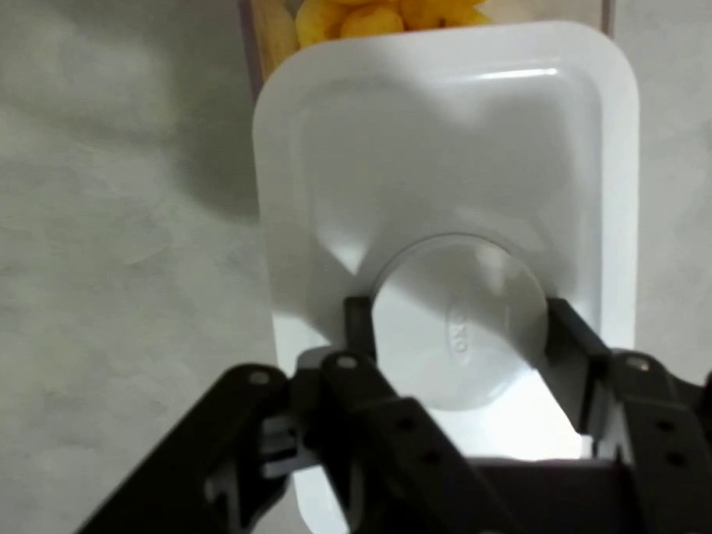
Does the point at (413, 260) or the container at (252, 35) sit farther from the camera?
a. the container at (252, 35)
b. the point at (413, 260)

a

